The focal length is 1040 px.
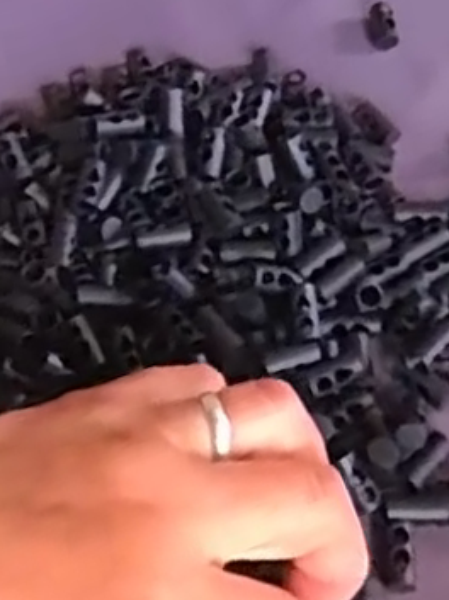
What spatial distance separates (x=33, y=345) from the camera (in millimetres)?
329

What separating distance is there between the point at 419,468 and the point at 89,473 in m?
0.12

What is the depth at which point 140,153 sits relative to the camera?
35.7 centimetres

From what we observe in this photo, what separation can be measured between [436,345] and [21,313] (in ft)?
0.42

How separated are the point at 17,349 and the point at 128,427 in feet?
0.28

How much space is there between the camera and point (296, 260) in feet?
1.11

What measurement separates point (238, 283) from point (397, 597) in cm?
10.3

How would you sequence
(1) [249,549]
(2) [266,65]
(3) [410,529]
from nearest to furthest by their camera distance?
(1) [249,549] → (3) [410,529] → (2) [266,65]

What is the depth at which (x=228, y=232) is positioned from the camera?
0.34 metres

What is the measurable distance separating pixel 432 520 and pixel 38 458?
0.12m

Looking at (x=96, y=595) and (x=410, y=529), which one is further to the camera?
(x=410, y=529)

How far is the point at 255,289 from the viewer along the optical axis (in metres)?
0.33

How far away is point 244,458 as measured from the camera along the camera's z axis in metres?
0.26

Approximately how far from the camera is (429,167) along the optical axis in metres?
0.38

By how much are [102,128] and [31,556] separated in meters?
0.17

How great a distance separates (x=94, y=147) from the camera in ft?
1.17

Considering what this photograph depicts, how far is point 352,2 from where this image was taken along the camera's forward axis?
1.356 ft

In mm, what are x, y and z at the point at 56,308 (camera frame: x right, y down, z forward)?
(-54, 3, 332)

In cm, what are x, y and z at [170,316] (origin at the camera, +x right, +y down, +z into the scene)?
(-1.7, 0.5, 33.2)

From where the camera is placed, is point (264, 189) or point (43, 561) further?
point (264, 189)

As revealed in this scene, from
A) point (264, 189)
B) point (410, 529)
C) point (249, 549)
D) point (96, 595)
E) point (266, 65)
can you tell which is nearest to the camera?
point (96, 595)

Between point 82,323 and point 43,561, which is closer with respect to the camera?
point 43,561

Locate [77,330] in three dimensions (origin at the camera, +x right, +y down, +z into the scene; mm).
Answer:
(-47, 10, 332)
